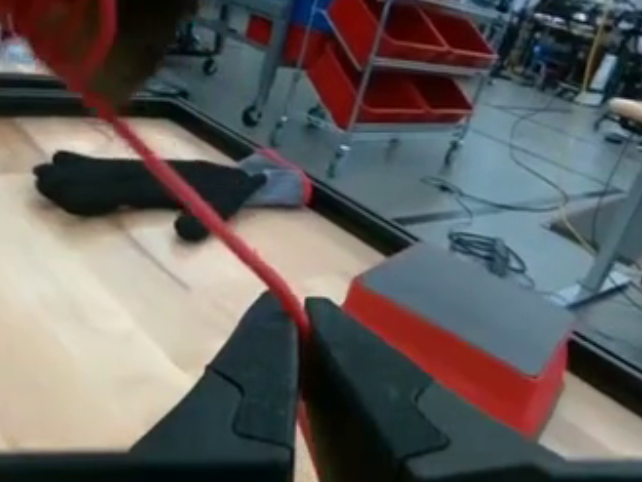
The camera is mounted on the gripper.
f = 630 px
Camera-to-surface at <90, 434> range? -> about 24.4 cm
How far does the surface at <521, 264> lie from the point of view of this shot? -> about 277.2 cm
Let me check the distance from the surface at <90, 434> to the surface at <328, 145>. -> about 329.9 cm
Estimate the distance from the camera to the surface at <262, 451>. -> about 5.9 cm
